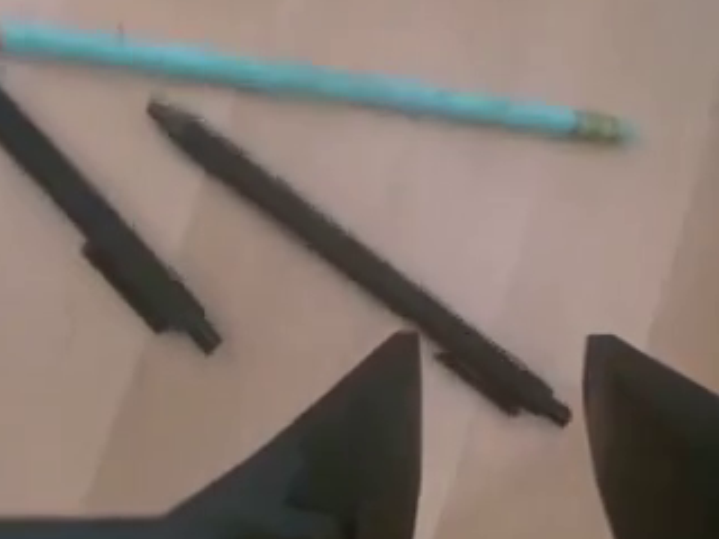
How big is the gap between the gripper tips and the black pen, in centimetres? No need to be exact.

9

